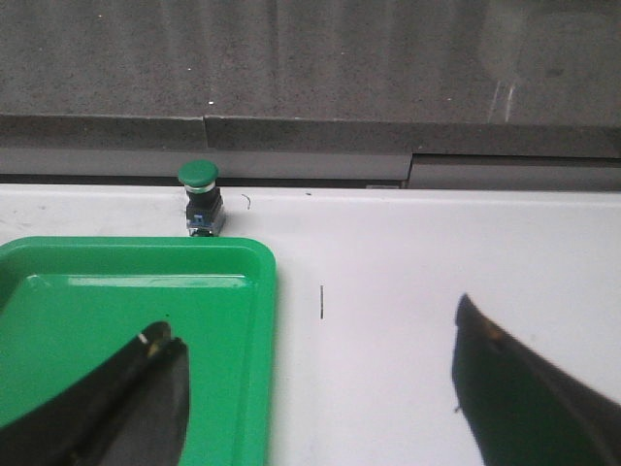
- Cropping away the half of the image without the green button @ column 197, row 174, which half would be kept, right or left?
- left
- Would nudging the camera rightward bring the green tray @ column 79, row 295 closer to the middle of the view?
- no
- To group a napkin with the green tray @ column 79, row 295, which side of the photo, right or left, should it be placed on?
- left
